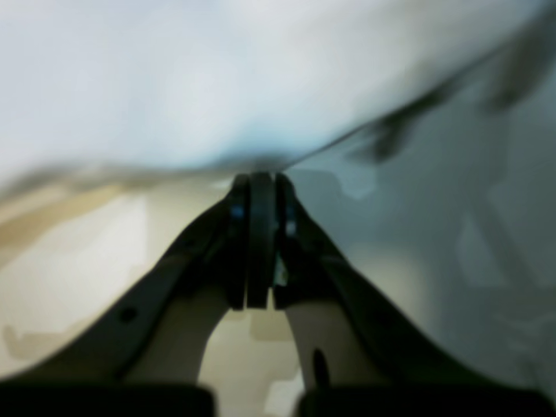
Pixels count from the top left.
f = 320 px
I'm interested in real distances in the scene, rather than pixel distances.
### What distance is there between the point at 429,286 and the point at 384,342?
10.0 centimeters

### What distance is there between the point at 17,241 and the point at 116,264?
4.2 centimeters

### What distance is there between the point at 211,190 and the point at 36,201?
7.0 centimeters

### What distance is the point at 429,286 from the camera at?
14.5 centimeters

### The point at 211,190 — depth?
12.3 centimeters

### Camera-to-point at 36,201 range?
12.0 centimeters

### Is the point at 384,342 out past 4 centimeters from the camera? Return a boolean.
True

